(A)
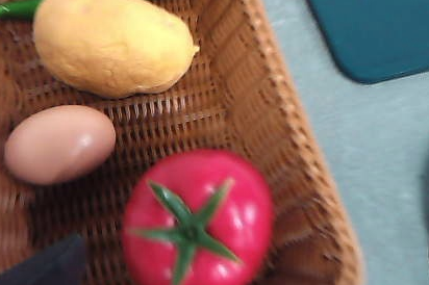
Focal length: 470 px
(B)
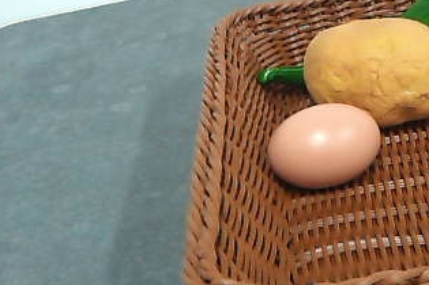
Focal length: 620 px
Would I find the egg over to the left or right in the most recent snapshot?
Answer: right
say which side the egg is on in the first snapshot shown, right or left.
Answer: left
